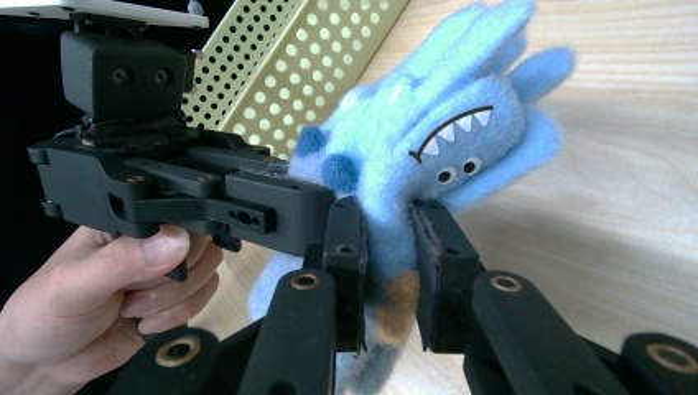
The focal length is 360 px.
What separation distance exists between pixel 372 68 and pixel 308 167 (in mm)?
239

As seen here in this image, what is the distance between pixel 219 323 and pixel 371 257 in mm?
268

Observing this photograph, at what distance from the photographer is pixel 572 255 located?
158 millimetres

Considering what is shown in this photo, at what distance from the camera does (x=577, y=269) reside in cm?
15.4

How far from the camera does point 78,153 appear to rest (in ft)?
0.439

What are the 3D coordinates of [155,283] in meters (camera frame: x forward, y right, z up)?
(0.179, -0.097, -0.043)

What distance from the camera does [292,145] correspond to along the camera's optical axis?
31.0 cm

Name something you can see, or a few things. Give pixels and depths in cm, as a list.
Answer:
- plush [445, 140]: 9.0 cm

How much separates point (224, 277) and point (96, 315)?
7.11 inches

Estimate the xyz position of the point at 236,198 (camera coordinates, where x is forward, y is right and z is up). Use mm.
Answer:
(123, -38, 0)

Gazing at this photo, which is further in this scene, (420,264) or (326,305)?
(420,264)

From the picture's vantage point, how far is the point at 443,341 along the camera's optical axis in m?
0.077

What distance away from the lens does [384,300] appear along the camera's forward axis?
0.089 m

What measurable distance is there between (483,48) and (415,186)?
3.8 centimetres

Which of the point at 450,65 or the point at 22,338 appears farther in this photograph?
the point at 22,338

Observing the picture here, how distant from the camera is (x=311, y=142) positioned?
4.42 inches

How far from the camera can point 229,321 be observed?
30.4 cm

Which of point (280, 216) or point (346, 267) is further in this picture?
point (280, 216)
